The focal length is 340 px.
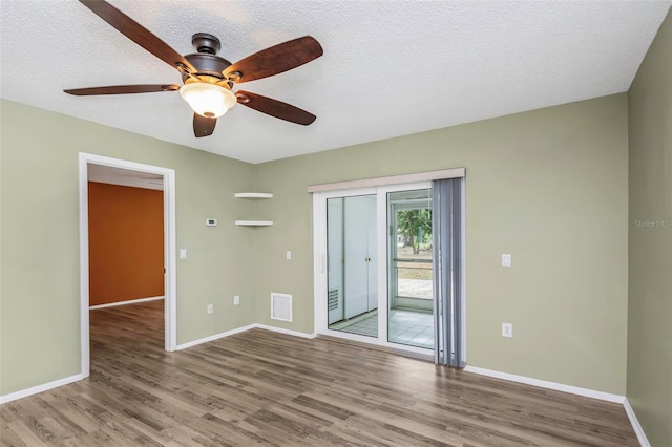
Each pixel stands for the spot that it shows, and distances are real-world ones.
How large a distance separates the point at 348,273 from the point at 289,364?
144 centimetres

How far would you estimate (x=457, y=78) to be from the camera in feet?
8.11

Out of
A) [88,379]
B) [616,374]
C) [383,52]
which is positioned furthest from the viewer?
[88,379]

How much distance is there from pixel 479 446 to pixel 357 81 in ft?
8.53

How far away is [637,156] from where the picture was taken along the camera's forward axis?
96.0 inches

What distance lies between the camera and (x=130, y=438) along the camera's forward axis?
90.8 inches

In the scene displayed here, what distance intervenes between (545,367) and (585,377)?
0.93ft

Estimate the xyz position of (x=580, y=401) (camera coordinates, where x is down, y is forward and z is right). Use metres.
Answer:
(1.43, 2.74, 1.96)

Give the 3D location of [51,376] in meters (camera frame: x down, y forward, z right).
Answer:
(1.36, 3.03, -2.52)

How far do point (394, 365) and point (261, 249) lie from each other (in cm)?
253

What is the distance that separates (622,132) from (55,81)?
14.3ft

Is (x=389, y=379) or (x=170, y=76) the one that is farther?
(x=389, y=379)

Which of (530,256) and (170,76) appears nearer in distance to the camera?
(170,76)

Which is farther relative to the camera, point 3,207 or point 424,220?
point 424,220

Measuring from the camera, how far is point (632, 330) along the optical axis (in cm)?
253

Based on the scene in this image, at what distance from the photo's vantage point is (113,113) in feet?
10.3

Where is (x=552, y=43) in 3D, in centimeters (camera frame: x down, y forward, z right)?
(-108, 204, 130)

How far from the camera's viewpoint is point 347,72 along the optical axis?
2.38 meters

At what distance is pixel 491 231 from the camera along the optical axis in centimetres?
329

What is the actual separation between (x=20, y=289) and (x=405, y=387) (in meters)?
3.39

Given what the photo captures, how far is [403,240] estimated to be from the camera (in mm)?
4004

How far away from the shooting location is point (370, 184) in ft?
13.3

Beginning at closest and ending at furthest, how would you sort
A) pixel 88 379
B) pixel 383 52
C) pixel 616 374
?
pixel 383 52, pixel 616 374, pixel 88 379
